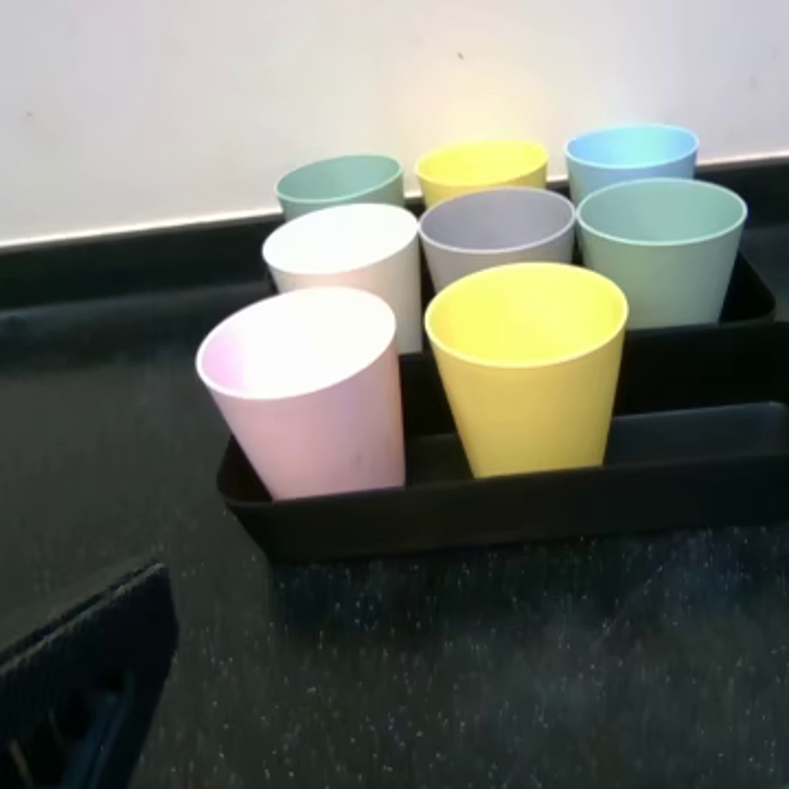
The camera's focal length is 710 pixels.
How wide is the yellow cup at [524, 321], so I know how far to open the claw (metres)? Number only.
0.063
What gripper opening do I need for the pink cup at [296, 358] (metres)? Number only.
0.065
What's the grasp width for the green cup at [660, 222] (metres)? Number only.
0.068
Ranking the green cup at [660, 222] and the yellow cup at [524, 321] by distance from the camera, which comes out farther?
green cup
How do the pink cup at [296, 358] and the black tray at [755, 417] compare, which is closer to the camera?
pink cup
